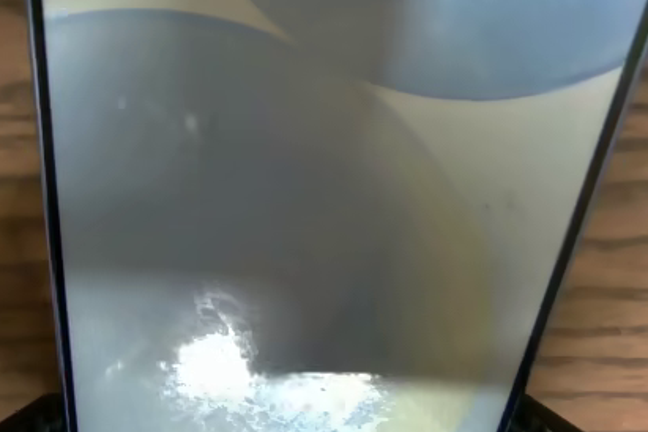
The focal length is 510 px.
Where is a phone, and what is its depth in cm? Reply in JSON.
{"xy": [330, 120], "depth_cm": 6.9}
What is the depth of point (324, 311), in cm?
7.9
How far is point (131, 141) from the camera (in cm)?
7.1
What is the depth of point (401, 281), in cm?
7.7
